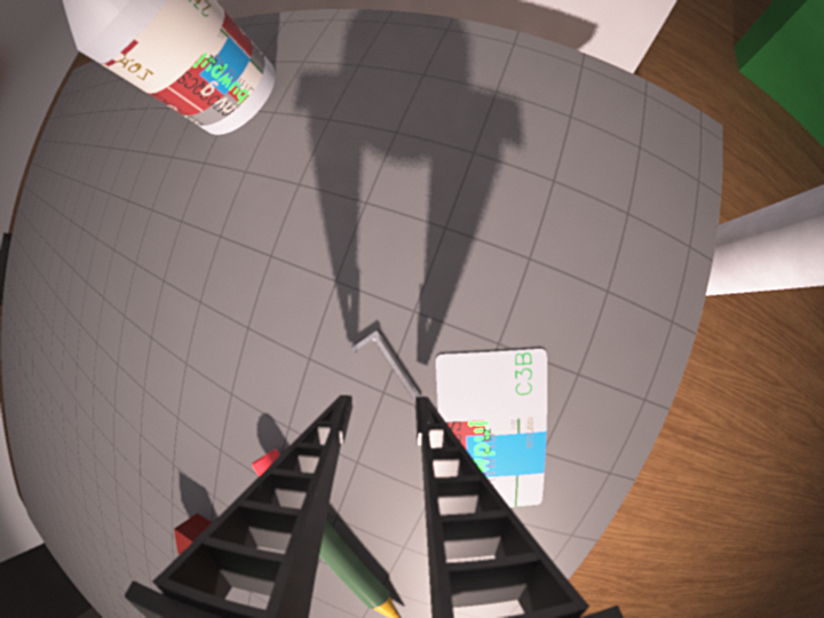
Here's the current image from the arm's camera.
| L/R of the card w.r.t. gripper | right |
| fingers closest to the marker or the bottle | marker |
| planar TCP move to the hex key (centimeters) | right: 0.2 / up: 1.3 |
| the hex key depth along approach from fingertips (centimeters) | 1.8 |
